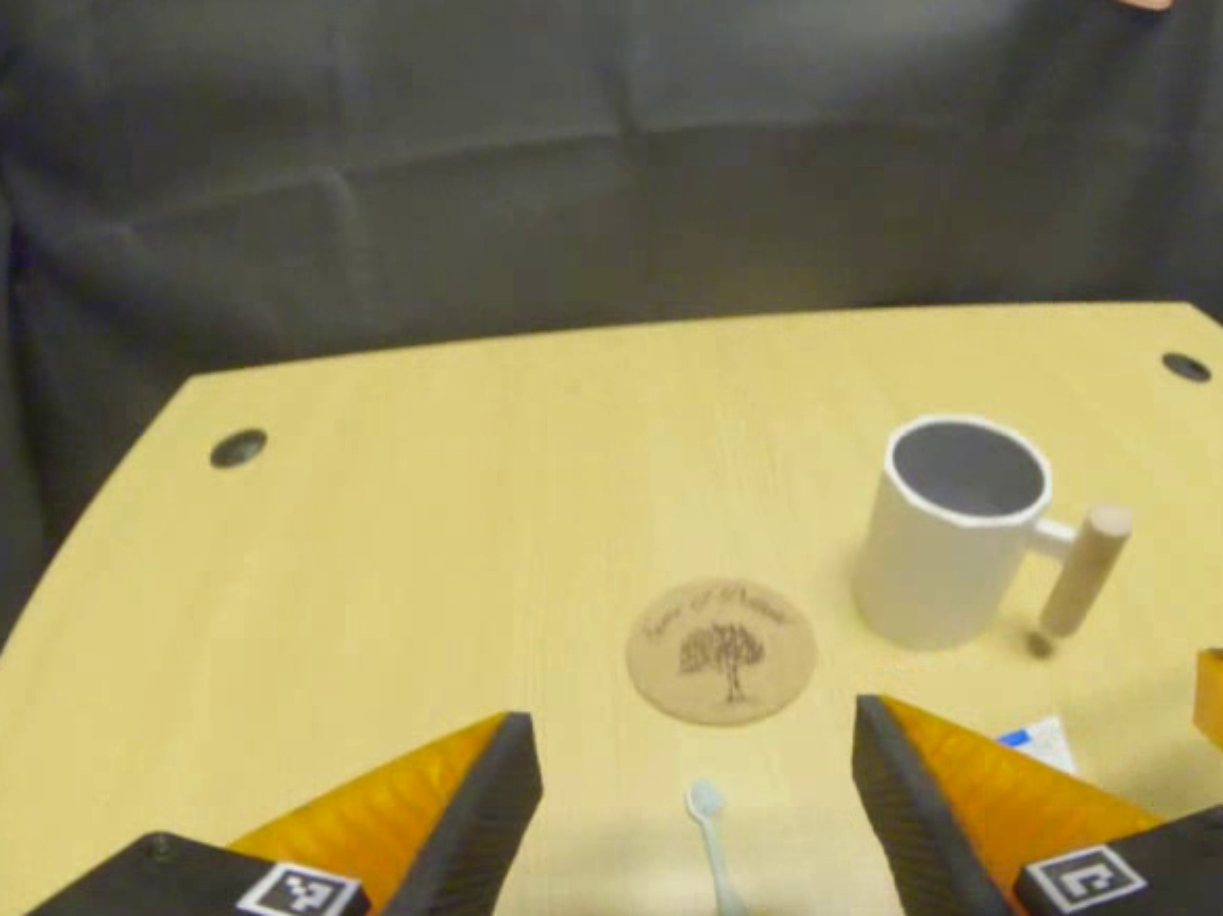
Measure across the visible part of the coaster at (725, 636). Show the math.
True span ≈ 10.0 cm
Opposite edges: (628, 652), (815, 652)
Apparent span = 815 - 628 = 187 px
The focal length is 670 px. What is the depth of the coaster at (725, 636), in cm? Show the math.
Distance = focal length * true span / apparent span = 670 * 10.0 / 187 = 35.8 cm
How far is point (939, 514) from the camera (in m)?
0.283
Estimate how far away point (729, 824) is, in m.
0.259
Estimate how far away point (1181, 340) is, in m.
0.635
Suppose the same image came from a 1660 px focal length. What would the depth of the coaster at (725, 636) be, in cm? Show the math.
Distance = focal length * true span / apparent span = 1660 * 10.0 / 187 = 88.8 cm
